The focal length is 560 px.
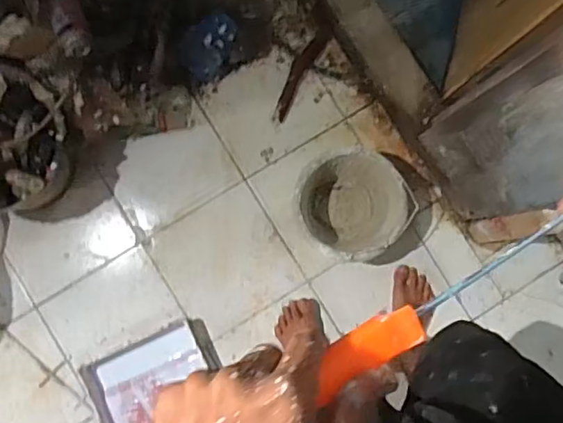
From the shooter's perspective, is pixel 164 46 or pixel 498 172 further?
pixel 164 46

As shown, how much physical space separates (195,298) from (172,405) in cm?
112.2

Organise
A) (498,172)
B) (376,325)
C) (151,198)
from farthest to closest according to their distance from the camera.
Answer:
(151,198), (498,172), (376,325)

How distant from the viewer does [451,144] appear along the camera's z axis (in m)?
1.21

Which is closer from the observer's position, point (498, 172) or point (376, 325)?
point (376, 325)

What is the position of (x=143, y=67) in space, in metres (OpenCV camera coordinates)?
(-0.300, -0.313, 1.207)

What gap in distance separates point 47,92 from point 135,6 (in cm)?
25.4

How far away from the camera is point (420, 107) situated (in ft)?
4.39

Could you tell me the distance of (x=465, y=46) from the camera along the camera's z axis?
1.22 m

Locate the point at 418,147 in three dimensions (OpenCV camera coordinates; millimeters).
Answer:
(344, -160, 1394)

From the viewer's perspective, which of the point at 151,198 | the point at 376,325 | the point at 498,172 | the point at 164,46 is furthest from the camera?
the point at 151,198

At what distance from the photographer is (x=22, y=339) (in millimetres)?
1358

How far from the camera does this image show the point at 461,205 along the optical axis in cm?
134.0

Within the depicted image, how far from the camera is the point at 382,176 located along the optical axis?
1.28 metres

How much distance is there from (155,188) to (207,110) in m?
0.24

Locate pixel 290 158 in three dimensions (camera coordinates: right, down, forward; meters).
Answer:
(0.024, -0.135, 1.408)

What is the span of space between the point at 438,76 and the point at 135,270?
35.15 inches

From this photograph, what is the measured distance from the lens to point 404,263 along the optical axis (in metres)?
1.41

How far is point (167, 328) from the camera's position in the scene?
4.242ft

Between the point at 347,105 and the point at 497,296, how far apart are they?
61.7 centimetres

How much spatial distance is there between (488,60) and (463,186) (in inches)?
12.35

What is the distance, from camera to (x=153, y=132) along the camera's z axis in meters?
1.40
